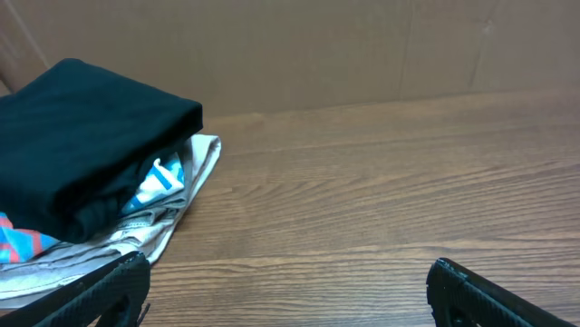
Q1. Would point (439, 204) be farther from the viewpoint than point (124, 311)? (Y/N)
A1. Y

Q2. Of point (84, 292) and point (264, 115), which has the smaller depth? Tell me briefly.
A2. That's point (84, 292).

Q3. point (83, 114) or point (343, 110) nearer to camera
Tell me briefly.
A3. That would be point (83, 114).

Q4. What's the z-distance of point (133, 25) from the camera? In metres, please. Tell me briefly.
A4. About 0.515m from the camera.

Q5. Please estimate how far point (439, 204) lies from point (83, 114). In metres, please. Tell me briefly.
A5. Roughly 0.413m in a straight line.

